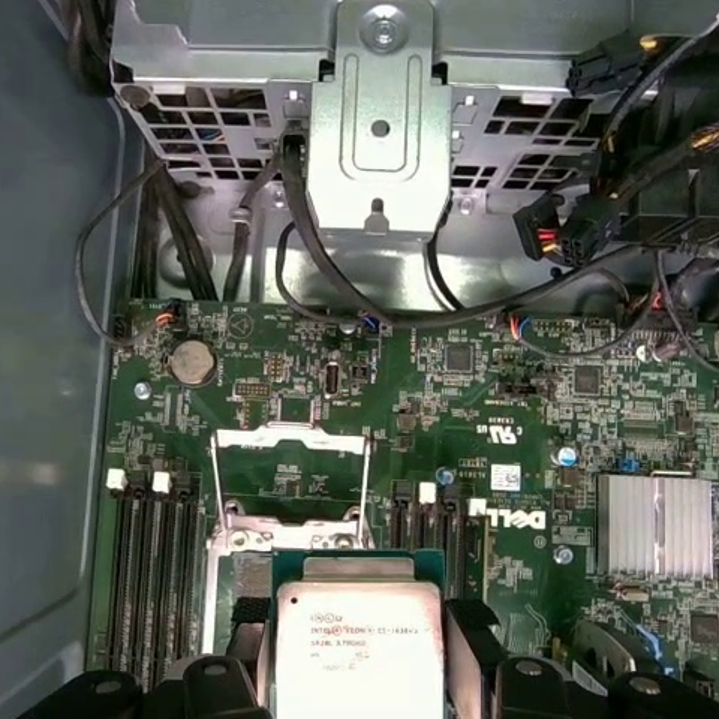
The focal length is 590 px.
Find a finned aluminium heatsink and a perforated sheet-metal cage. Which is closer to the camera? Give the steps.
Finned aluminium heatsink: at (653, 525), depth ≈ 24.8 cm
Perforated sheet-metal cage: at (282, 102), depth ≈ 22.0 cm
Compare the depths: 22.0 < 24.8
Closer to the camera: perforated sheet-metal cage
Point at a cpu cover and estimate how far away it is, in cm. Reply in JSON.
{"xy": [291, 438], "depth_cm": 27.3}
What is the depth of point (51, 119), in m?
0.22
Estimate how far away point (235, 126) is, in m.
0.24
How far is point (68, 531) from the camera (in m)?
0.25
